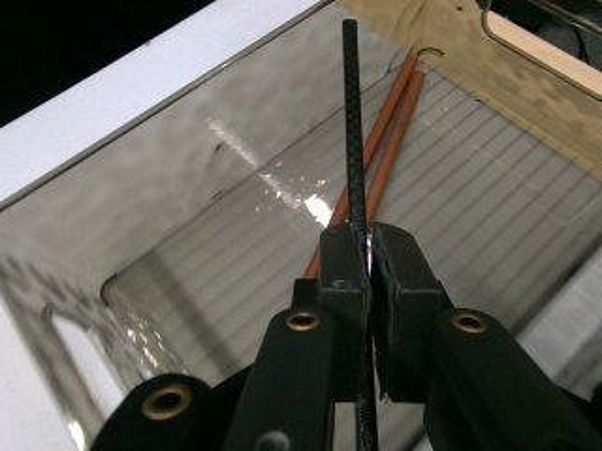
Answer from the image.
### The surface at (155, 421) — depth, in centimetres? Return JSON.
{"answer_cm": 5}

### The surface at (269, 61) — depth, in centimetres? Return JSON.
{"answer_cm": 19}

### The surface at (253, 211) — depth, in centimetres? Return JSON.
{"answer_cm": 23}

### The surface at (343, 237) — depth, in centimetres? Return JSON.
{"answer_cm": 9}

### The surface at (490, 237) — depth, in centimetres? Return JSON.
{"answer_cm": 21}

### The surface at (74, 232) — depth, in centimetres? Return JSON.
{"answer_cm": 19}

